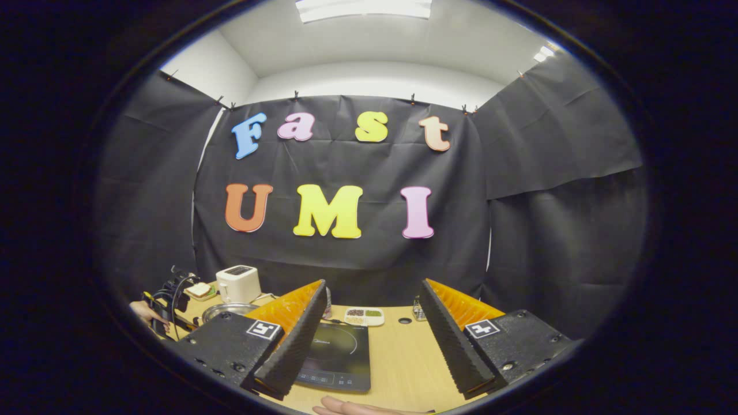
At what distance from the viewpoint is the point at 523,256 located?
0.63 metres

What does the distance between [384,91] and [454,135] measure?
74.0cm

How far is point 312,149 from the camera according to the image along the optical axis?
1019 mm

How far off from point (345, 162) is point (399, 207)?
1.394ft

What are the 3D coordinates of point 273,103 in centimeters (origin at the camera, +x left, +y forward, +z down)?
(75.6, 105.6, -95.5)

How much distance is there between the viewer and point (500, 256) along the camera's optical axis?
78.6 centimetres

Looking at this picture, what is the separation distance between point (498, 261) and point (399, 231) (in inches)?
23.48

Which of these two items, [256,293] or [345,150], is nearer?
[256,293]

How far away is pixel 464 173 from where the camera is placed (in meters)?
0.99

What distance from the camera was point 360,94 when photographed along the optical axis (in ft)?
3.91

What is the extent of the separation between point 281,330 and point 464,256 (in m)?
1.04

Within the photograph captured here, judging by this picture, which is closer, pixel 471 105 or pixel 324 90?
pixel 471 105

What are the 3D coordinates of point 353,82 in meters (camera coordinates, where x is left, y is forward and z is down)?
(0.168, 1.359, -1.400)

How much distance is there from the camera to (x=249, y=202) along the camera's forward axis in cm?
91.8

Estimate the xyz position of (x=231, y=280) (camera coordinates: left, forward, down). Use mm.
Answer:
(569, 545, 321)

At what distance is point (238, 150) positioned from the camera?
96.8cm

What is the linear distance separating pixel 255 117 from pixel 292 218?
0.95m

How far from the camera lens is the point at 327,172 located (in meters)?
1.01

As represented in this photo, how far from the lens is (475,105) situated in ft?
3.57

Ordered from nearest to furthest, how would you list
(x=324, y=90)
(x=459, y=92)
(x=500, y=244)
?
(x=500, y=244) < (x=324, y=90) < (x=459, y=92)

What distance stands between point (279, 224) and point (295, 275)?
333 mm

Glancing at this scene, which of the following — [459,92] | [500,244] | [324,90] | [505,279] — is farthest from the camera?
[459,92]

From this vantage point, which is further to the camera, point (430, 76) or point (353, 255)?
point (430, 76)
